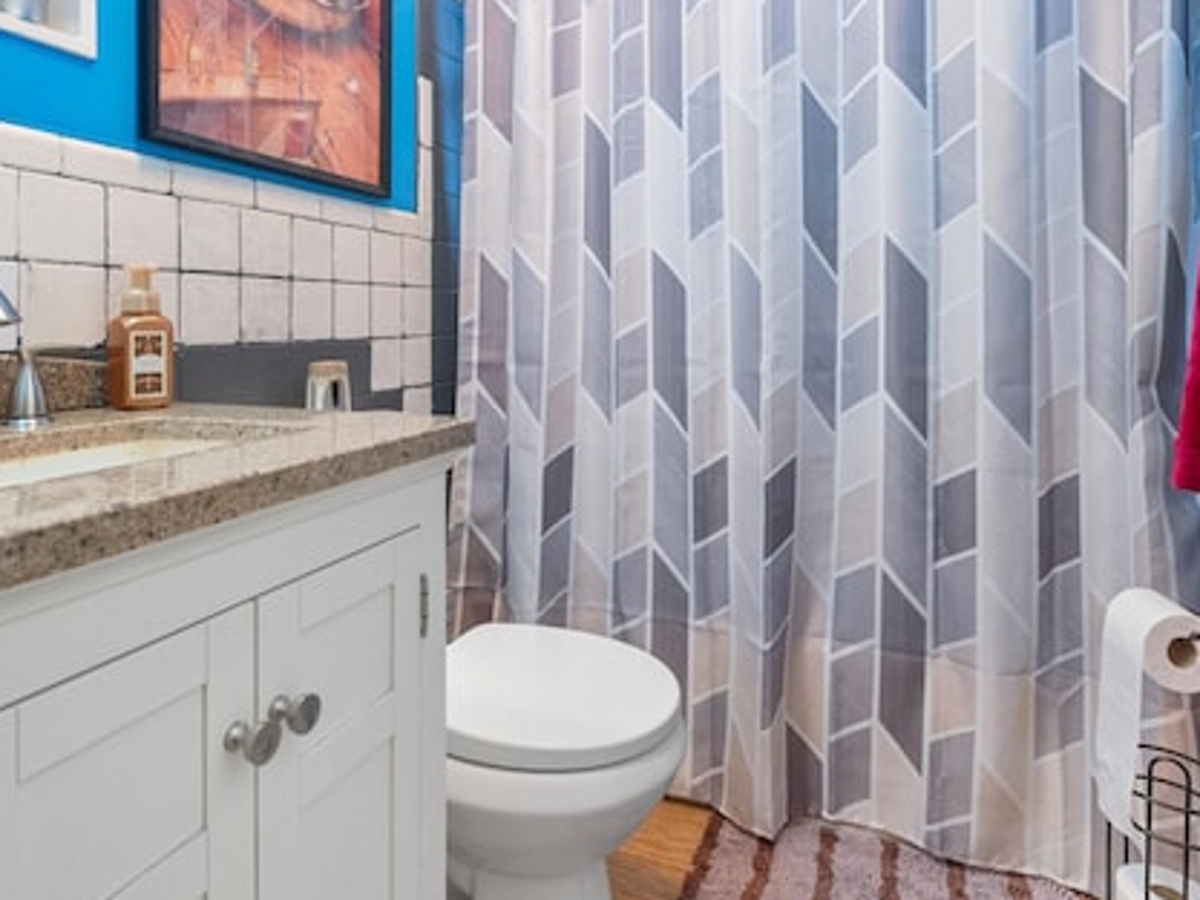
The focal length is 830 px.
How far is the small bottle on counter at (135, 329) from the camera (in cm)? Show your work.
Opposite edges: (138, 266), (138, 410)
Real size ≈ 19.1 cm
Apparent size = 410 − 266 = 144 px
Distance from the camera = focal length × real size / apparent size = 830 × 19.1 / 144 = 110.1 cm
